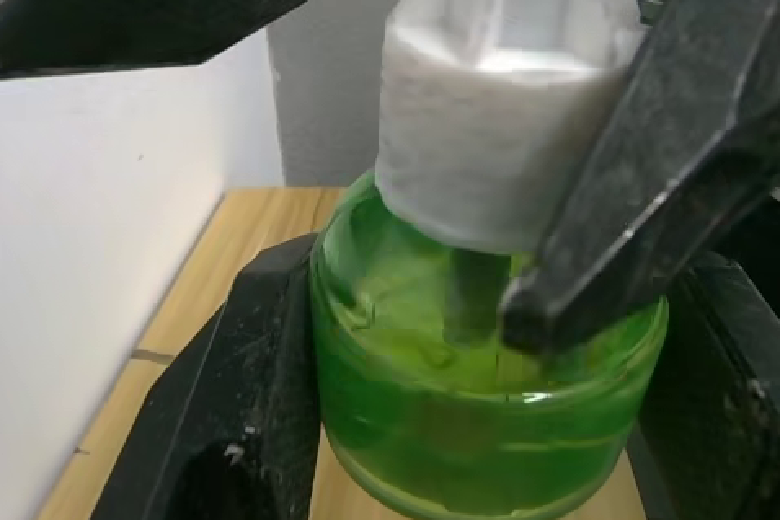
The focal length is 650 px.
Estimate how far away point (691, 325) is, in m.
0.07
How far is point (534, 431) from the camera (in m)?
0.06
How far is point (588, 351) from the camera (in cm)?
6.4
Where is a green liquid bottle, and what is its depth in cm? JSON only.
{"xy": [483, 411], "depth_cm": 6.3}
